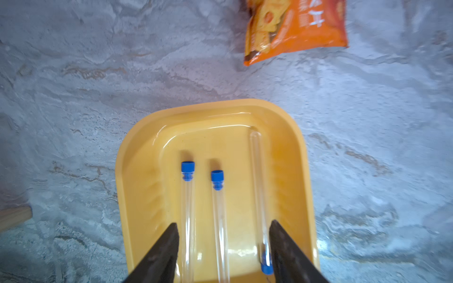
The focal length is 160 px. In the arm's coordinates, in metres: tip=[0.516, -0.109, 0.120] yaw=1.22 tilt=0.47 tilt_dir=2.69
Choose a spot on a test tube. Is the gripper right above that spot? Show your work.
Test tube: pixel (216, 174)
Spot straight below the gripper: (220, 183)
Error right in the picture ≈ -0.005 m
Error up in the picture ≈ 0.012 m
Picture right, in the arm's axes = (cos(yaw), sin(yaw)) = (cos(1.22), sin(1.22)) = (0.344, 0.939)
Picture up, in the arm's axes = (-sin(yaw), cos(yaw)) = (-0.939, 0.344)
Move = error right × picture right + error up × picture up = -0.005 × (0.344, 0.939) + 0.012 × (-0.939, 0.344) = (-0.013, -0.001) m
Goal = tip + move = (0.516, -0.109) + (-0.013, -0.001) = (0.503, -0.110) m
Length of the move = √((-0.013)² + (-0.001)²) = 0.013 m
Lined up (within 0.02 m)? 0.013 < 0.02, so yes
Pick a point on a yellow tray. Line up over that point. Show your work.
Yellow tray: pixel (202, 134)
Spot straight below the gripper: (220, 183)
Error right in the picture ≈ -0.023 m
Error up in the picture ≈ 0.057 m
Picture right, in the arm's axes = (cos(yaw), sin(yaw)) = (cos(1.22), sin(1.22)) = (0.344, 0.939)
Picture up, in the arm's axes = (-sin(yaw), cos(yaw)) = (-0.939, 0.344)
Move = error right × picture right + error up × picture up = -0.023 × (0.344, 0.939) + 0.057 × (-0.939, 0.344) = (-0.061, -0.002) m
Goal = tip + move = (0.516, -0.109) + (-0.061, -0.002) = (0.455, -0.111) m
Length of the move = √((-0.061)² + (-0.002)²) = 0.061 m
Lined up before moving (within 0.02 m)? 0.061 ≥ 0.02, so no
